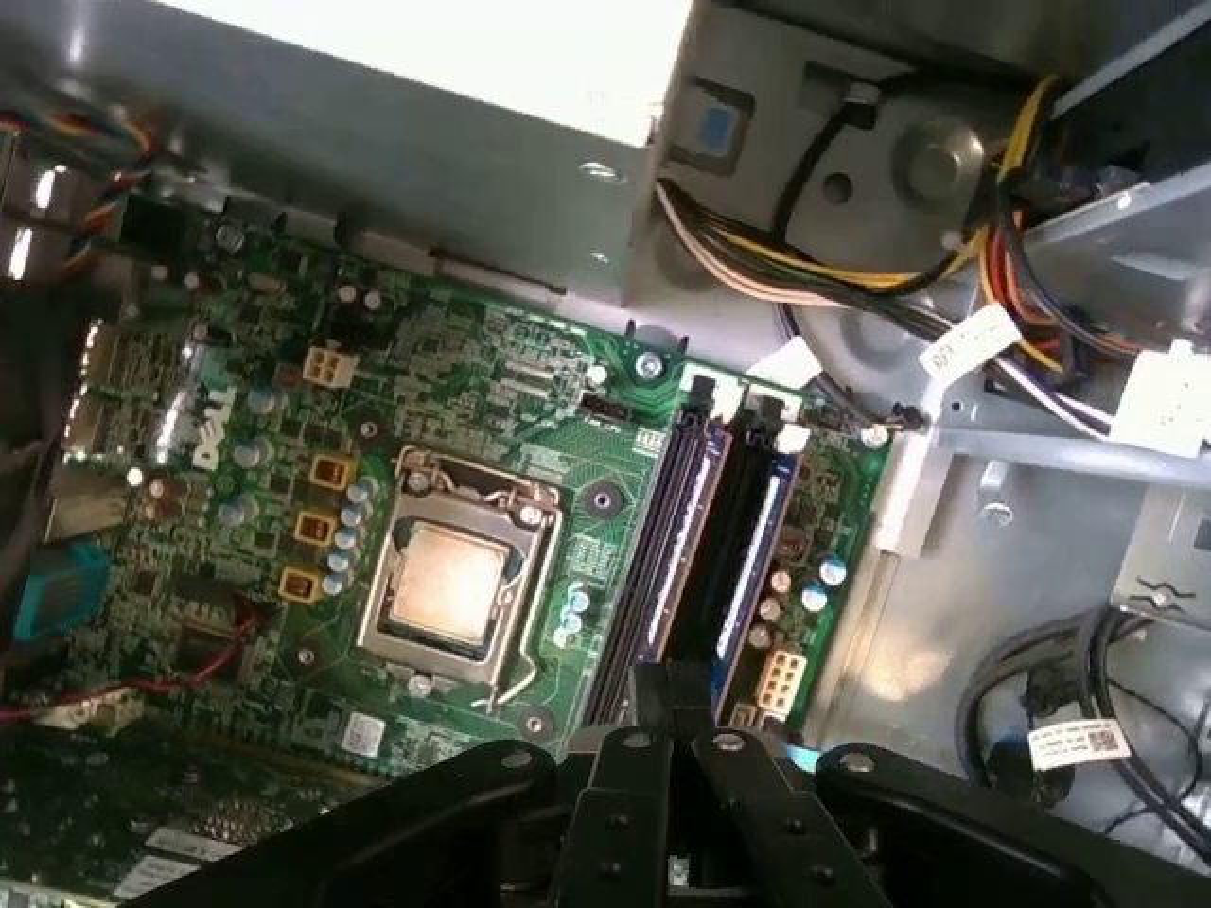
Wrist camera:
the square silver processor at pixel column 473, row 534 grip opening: 5 cm
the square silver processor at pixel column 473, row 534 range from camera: 23 cm
